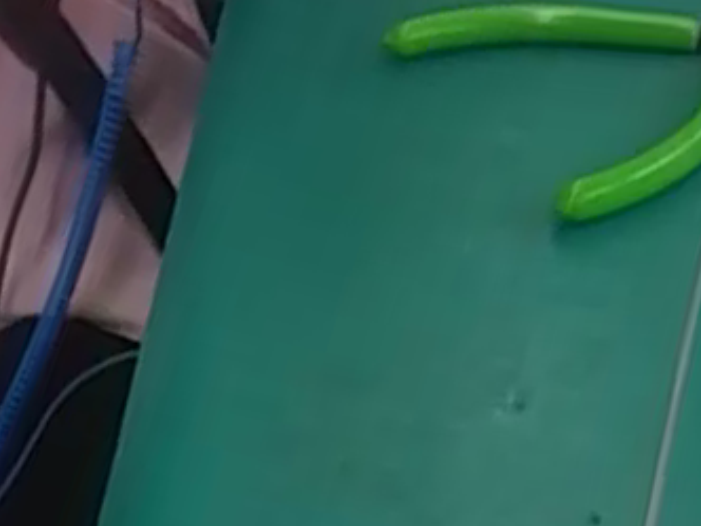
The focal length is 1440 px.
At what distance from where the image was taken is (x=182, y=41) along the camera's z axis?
0.673 m

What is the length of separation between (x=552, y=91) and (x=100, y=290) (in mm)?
262

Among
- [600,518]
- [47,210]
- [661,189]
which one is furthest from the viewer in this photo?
[47,210]

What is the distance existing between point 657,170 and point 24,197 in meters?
0.295

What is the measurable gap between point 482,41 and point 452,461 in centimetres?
16.6

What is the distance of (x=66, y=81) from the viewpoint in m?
0.603

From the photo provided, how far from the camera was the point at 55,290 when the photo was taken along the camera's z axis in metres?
0.576

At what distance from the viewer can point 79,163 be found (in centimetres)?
60.7

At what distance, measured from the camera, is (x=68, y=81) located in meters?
0.605

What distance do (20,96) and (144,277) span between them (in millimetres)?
93

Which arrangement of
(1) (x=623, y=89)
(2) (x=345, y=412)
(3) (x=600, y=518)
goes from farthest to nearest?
(1) (x=623, y=89) > (2) (x=345, y=412) > (3) (x=600, y=518)

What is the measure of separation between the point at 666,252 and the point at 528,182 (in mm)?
40

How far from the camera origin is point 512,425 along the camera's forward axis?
0.292 m

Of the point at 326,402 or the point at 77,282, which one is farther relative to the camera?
the point at 77,282

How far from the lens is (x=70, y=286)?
592 millimetres

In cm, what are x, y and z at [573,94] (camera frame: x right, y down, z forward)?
(6.0, -4.5, 39.3)

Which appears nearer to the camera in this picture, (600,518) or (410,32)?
(600,518)

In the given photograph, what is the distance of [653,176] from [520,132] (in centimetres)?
4.2

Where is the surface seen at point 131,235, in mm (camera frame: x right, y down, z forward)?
(-94, -12, 617)

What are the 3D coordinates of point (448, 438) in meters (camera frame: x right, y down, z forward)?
(0.019, 0.035, 0.290)

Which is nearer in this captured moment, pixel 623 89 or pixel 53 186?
pixel 623 89

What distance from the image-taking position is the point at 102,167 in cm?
61.5

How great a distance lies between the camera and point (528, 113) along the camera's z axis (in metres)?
0.386
